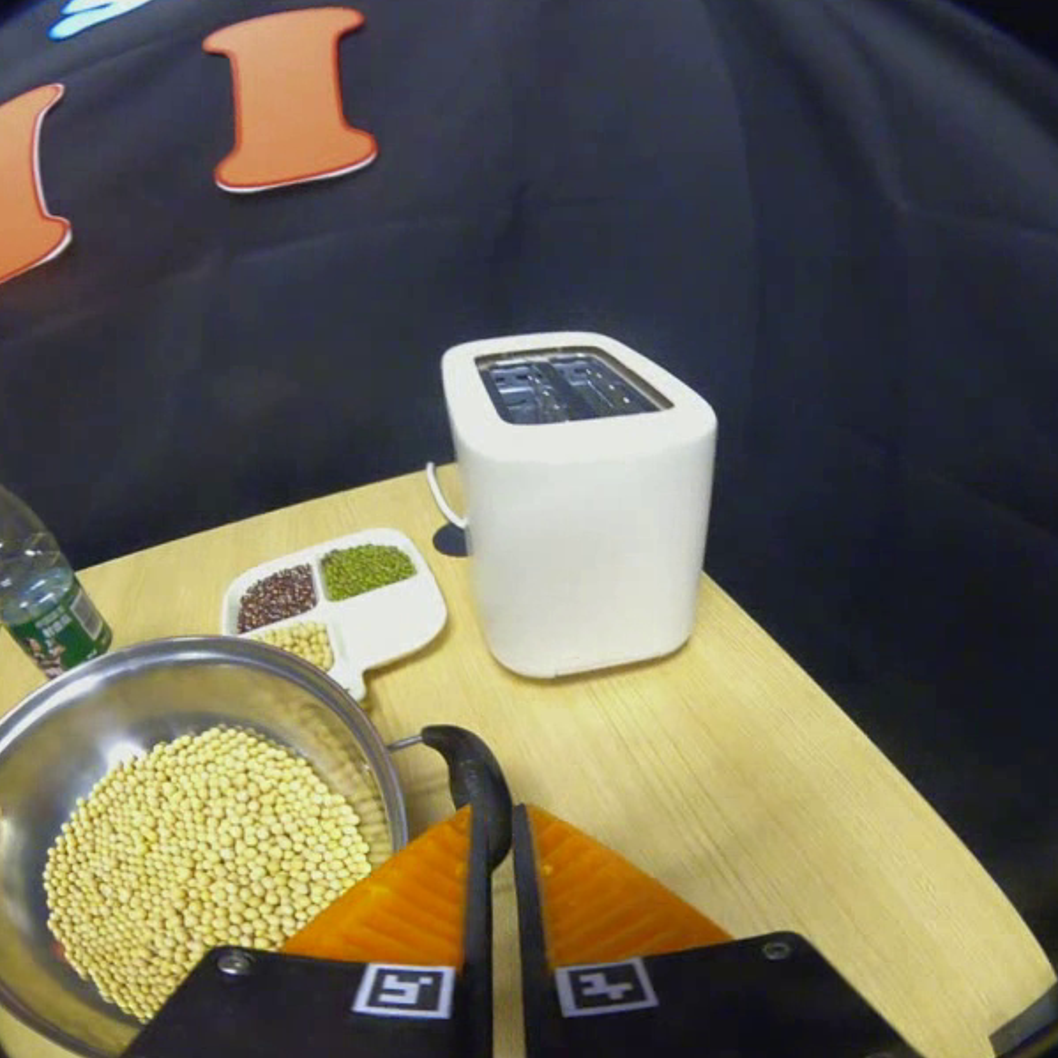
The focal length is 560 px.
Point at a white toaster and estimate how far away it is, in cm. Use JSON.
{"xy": [581, 426], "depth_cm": 23.1}
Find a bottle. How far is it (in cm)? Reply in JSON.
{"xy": [9, 550], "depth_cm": 22.7}
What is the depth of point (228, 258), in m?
0.444
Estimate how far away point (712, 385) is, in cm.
63.5
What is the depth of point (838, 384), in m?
0.510
